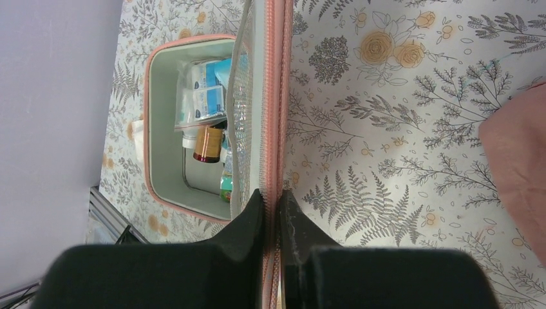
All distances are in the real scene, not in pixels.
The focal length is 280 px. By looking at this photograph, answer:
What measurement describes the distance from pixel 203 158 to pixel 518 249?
415 millimetres

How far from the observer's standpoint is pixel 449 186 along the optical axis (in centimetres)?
30.6

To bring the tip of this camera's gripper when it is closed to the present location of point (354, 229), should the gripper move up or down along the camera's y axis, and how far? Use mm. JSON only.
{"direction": "down", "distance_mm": 77}

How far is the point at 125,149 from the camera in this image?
67.4cm

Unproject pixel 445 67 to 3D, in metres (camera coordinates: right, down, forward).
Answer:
(0.184, -0.097, 0.298)

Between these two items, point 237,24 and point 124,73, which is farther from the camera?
point 124,73

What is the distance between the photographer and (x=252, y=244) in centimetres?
7.5

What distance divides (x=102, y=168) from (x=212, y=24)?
52.6 centimetres

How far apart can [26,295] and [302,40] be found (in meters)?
0.94

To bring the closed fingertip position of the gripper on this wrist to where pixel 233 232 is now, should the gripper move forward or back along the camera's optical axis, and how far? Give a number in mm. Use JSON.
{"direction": "back", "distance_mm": 65}

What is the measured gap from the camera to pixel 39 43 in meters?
0.58

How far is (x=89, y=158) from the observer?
76.3 centimetres

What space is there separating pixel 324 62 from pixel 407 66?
105 millimetres

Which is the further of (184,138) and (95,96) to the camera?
(95,96)

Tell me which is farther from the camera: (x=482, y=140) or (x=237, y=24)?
(x=237, y=24)

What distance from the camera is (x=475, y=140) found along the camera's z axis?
289 millimetres

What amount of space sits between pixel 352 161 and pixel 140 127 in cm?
47.4

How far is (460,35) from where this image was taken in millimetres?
289

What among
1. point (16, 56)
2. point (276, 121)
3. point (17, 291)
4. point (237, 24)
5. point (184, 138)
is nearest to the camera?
point (276, 121)

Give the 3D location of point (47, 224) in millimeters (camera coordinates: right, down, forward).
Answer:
(-619, 182, 747)

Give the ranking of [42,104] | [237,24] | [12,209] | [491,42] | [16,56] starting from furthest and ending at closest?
[12,209], [42,104], [16,56], [237,24], [491,42]

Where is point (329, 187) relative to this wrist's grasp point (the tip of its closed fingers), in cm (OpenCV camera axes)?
(7.5, 2.2, 23.7)

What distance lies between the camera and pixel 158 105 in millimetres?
471

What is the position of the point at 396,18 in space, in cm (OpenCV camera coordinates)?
(14.1, -16.1, 32.0)

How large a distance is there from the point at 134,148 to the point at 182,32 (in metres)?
0.30

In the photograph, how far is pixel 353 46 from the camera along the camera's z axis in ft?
1.15

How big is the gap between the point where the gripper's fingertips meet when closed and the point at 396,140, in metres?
0.24
